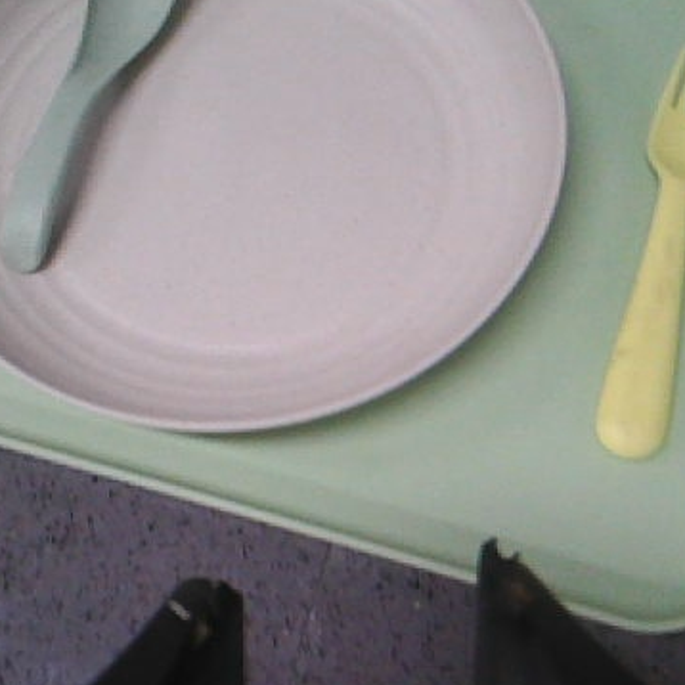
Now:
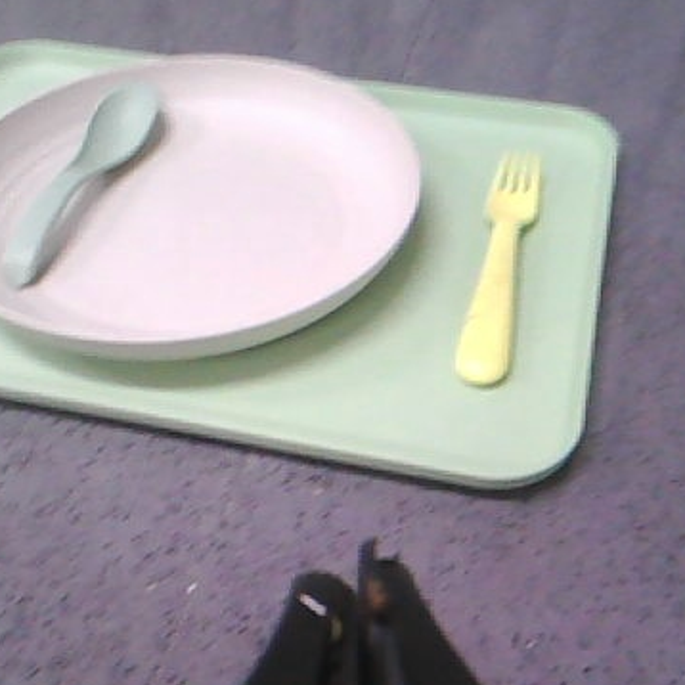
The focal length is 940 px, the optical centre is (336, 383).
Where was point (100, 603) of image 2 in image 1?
out of view
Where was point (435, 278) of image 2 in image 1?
[573, 261]
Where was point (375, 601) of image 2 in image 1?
on the gripper
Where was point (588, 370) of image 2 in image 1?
out of view
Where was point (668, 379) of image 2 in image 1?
out of view
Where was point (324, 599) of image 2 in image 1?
on the gripper
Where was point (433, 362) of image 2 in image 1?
[566, 408]
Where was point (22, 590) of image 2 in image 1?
out of view
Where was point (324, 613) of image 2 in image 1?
on the gripper
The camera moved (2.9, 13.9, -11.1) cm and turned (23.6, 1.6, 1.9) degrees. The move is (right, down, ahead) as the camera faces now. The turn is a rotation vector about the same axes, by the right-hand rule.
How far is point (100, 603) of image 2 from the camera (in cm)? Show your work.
In image 1: out of view, so can't triangulate
Depth by eye ≈ 32.1 cm
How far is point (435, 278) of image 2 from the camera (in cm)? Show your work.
In image 1: (573, 261)
Lens distortion: small
Without the rotation = (573, 261) rotated by (-23.6, -1.6, -1.9) degrees = (554, 648)
Shift in y = 648 - 278 = 370 px
Pixels from centre = 648 - 383 = 265 px
Depth = (focal length · move down - pixels from centre · move ahead) / shift = (940 · 13.9 - 265 · (-11.1)) / 370 = (13066 - (-2941.5)) / 370 = 16007.5 / 370 = 43.3 cm
